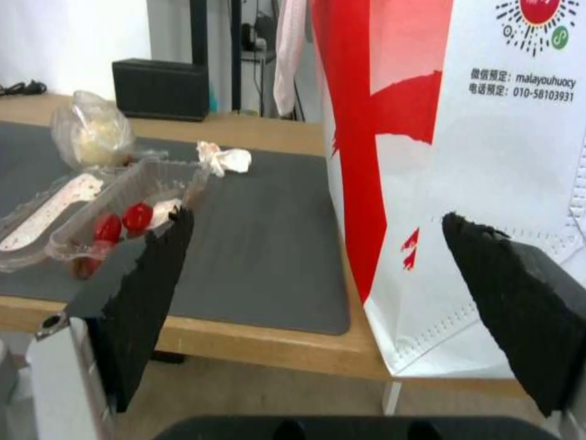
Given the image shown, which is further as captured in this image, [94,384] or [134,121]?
[134,121]

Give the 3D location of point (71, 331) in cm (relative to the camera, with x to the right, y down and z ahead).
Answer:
(-5.1, 1.9, 6.9)

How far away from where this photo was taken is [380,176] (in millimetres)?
210

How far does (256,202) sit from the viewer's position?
43.6 cm

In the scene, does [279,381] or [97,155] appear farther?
[279,381]

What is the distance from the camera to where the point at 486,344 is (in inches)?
8.50

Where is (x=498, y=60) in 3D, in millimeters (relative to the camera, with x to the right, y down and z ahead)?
(121, -71, 175)

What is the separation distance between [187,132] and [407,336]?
23.26 inches

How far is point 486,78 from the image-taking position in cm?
17.8

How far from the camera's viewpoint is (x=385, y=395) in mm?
1088

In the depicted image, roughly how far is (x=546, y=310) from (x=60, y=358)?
11.9 centimetres

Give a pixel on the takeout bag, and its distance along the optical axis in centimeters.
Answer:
(490,152), 18.6 centimeters

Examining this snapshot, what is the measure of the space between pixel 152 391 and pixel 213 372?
0.659ft

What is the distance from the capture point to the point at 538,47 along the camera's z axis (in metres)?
0.17

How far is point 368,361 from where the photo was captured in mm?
261

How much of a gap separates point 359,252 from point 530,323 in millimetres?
154

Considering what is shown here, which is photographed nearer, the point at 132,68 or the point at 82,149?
the point at 82,149

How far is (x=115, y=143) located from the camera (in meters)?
0.47
